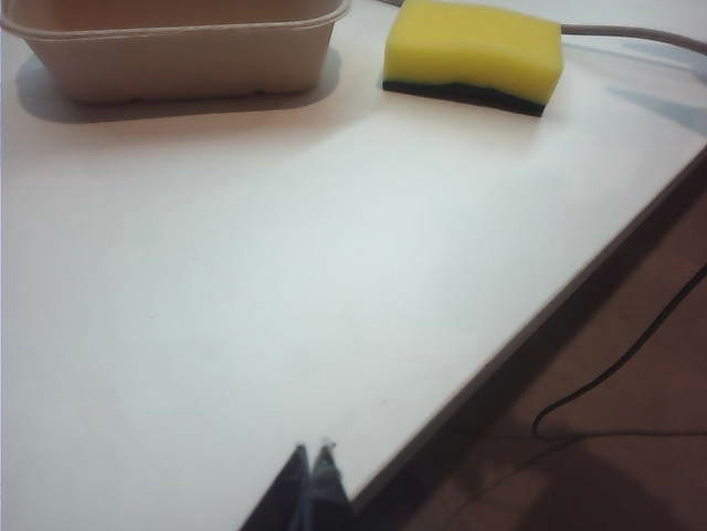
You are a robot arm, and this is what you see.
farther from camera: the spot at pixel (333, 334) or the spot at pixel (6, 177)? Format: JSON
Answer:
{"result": "spot at pixel (6, 177)"}
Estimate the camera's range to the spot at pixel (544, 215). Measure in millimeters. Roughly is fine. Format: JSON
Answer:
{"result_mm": 249}
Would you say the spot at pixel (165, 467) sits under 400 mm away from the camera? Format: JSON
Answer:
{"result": true}
